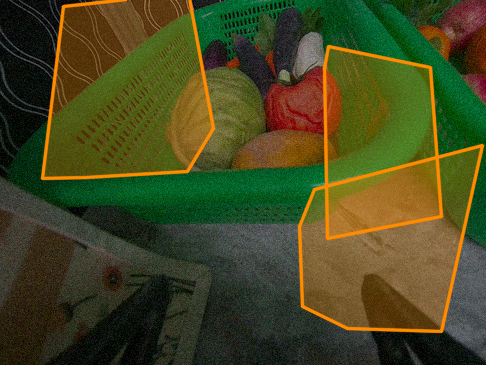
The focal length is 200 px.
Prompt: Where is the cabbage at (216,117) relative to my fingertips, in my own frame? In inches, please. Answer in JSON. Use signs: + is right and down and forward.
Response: {"right_in": -1.4, "down_in": -2.1, "forward_in": 3.7}

